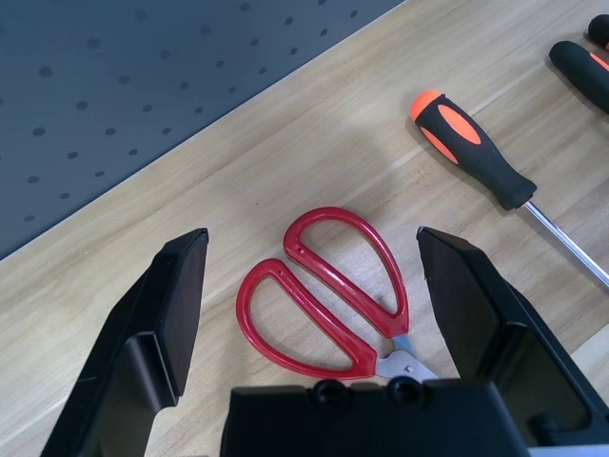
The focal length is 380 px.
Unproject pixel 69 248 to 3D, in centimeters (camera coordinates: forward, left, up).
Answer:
(24.4, 15.1, -1.1)

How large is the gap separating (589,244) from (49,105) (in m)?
0.30

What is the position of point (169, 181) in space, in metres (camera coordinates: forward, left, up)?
(0.253, 0.089, 0.034)

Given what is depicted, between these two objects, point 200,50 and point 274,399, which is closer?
point 274,399

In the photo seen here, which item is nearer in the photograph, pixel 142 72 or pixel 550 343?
pixel 550 343

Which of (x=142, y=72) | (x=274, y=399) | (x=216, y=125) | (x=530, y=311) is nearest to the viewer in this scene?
(x=274, y=399)

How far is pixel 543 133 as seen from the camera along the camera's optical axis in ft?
0.77

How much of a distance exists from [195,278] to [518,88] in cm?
24.6

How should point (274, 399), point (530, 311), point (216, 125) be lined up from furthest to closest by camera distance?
point (216, 125) > point (530, 311) > point (274, 399)

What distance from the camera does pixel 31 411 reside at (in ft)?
0.71

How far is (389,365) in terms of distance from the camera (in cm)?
20.7

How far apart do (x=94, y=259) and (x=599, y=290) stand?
0.30 metres

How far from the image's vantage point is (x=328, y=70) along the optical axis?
10.53 inches

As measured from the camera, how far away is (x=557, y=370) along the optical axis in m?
0.07

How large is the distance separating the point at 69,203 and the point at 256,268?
130 millimetres

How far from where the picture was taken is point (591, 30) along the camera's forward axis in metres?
0.25

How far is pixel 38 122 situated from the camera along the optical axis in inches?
7.17

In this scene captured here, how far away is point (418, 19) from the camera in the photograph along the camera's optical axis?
27.1 cm

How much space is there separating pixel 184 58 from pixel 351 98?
0.12 m

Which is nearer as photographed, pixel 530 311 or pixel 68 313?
pixel 530 311

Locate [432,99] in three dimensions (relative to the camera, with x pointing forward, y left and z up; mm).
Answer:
(229, -80, 81)

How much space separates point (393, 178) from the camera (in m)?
0.24

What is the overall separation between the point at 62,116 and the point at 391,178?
187 mm
